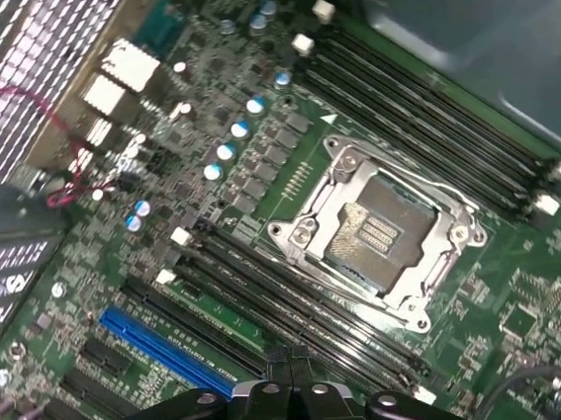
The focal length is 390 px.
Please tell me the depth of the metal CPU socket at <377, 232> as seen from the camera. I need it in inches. The metal CPU socket at <377, 232> sits about 8.2 inches away.
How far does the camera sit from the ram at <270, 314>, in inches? The camera is 8.2 inches from the ram at <270, 314>.
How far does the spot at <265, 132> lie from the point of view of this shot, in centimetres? Around 20.9 centimetres.
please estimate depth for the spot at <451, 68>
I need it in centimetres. It's roughly 20.6 centimetres from the lens.
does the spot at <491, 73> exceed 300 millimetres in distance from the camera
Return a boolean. False
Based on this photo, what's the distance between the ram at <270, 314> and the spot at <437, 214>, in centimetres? ~10.4 centimetres
